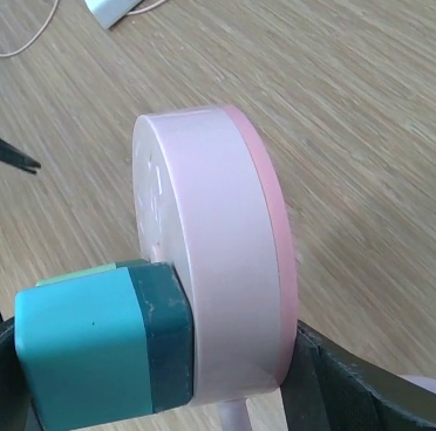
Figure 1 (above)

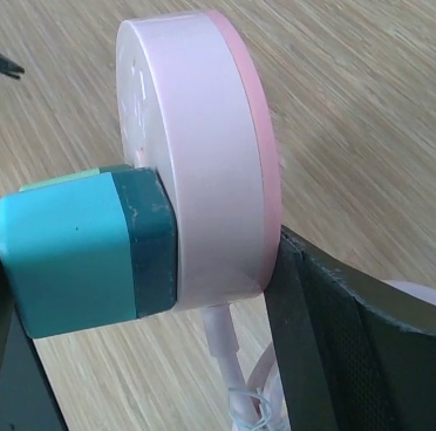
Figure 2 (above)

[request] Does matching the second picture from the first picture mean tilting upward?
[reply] No
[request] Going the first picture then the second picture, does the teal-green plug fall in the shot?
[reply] No
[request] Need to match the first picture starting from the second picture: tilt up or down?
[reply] Up
